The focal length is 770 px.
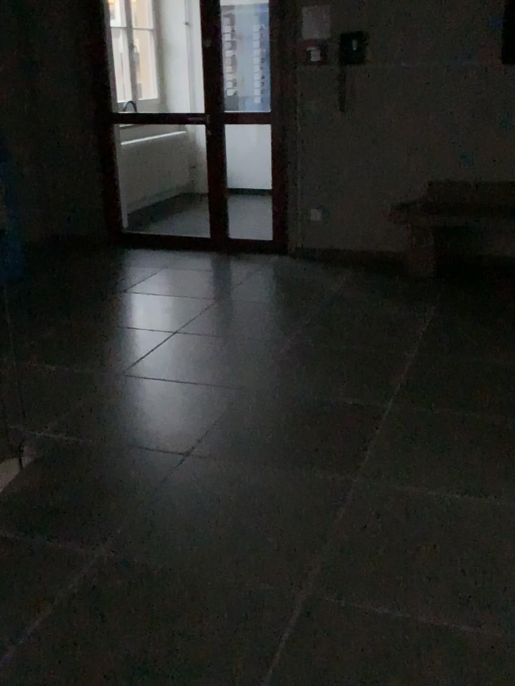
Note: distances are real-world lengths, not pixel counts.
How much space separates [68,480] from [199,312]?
2017 millimetres

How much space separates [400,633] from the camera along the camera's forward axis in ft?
6.86

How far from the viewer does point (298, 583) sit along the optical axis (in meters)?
2.30

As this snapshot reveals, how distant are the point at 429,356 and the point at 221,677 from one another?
7.78 feet

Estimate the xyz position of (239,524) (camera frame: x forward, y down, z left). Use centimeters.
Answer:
(260, 61, 6)

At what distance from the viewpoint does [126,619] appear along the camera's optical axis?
2178 mm

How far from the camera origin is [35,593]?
90.3 inches

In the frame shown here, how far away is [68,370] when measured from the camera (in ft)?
13.0

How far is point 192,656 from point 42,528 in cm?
84

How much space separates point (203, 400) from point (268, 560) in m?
1.27

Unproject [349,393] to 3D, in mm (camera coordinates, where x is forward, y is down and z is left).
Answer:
(3593, 233, -426)

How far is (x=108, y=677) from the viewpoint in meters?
1.97

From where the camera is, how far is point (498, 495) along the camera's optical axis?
272 cm

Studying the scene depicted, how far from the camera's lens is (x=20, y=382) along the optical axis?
3813 millimetres

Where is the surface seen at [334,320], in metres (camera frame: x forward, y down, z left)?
(4.58, -0.14, -0.46)

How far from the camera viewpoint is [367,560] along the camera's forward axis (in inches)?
94.3
